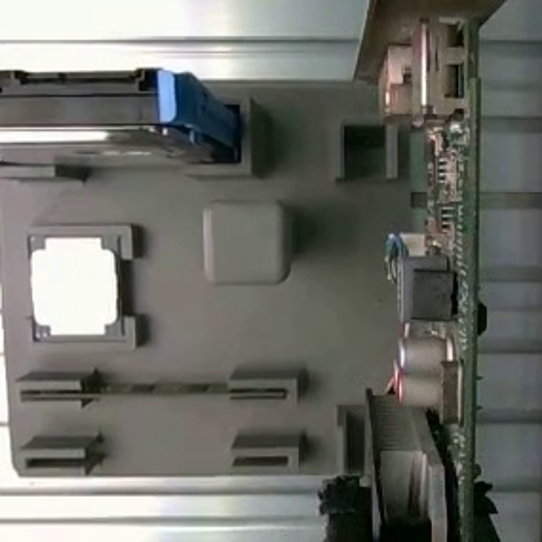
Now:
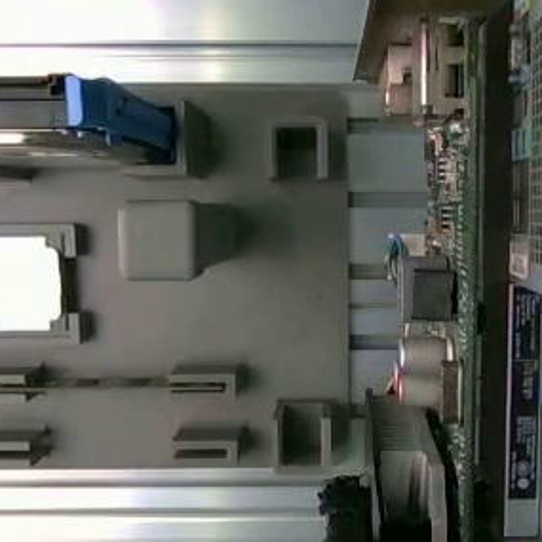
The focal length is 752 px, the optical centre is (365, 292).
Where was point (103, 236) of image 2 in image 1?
[160, 238]
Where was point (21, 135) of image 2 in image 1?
[105, 133]
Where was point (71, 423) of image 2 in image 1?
[125, 429]
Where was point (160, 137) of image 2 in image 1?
[228, 136]
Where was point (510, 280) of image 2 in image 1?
out of view
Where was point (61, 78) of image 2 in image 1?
[152, 73]
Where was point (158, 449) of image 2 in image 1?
[217, 457]
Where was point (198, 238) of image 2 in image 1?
[287, 240]
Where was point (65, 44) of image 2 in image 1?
[120, 40]
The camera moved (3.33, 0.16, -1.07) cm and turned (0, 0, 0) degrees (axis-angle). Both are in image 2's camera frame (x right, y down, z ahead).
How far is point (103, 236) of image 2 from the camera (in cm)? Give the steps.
In image 1: (160, 238)
Lens distortion: small
Corrected for the turn = (160, 238) rotated by (0, 0, 0) degrees = (160, 238)
Shift in x = 160 − 103 = 57 px
Pixels from centre = 160 − 365 = -205 px
Depth = (focal length × move right − pixels from centre × move ahead) ÷ shift = (752 × 3.33 − (-205) × (-1.07)) ÷ 57 = (2504.16 − 219.35) ÷ 57 = 2284.81 ÷ 57 = 40.1 cm
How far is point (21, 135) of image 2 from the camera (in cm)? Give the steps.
In image 1: (105, 133)
Lens distortion: small
Corrected for the turn = (105, 133) rotated by (0, 0, 0) degrees = (105, 133)
Shift in x = 105 − 21 = 84 px
Pixels from centre = 105 − 365 = -260 px
Depth = (focal length × move right − pixels from centre × move ahead) ÷ shift = (752 × 3.33 − (-260) × (-1.07)) ÷ 84 = (2504.16 − 278.2) ÷ 84 = 2225.96 ÷ 84 = 26.5 cm
